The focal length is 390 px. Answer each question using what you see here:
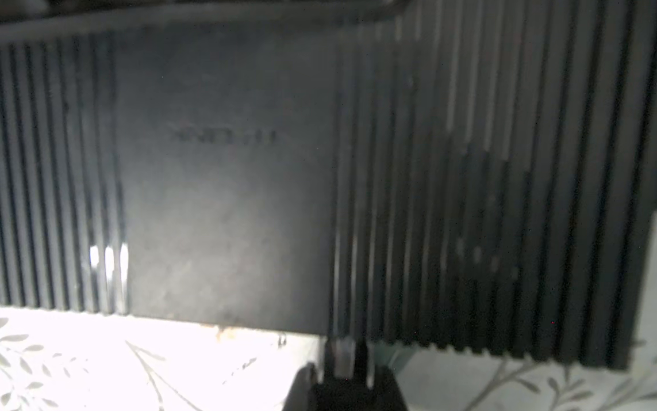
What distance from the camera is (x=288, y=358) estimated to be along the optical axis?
105 mm

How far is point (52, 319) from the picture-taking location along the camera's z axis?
0.114 m

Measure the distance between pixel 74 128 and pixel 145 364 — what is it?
67mm

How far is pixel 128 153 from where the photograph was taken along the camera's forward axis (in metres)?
0.071

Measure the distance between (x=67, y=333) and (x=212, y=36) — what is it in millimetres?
93

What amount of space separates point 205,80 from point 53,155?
3.3 centimetres

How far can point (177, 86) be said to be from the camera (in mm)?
67

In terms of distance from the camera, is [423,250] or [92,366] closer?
[423,250]

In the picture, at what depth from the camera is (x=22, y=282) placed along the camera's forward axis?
81 mm

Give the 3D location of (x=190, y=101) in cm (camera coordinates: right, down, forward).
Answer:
(-2.4, -1.7, 6.8)

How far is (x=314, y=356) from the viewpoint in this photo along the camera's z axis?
0.104 m

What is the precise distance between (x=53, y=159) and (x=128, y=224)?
0.018 meters

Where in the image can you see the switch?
(231, 190)

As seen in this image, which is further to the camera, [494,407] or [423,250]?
[494,407]

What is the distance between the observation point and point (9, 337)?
4.62 inches

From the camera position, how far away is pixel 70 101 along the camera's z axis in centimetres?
7.1

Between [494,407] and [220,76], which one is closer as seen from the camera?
[220,76]

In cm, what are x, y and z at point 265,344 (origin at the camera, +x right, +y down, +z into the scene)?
(-1.6, 3.3, 10.5)
